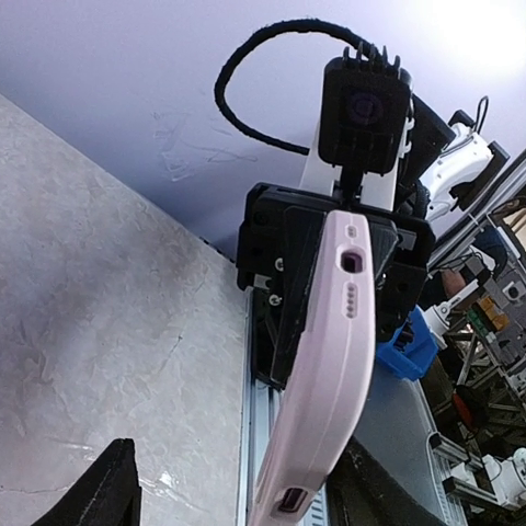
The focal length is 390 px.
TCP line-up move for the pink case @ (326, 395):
right 2cm, then up 4cm
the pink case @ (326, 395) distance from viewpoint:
7cm
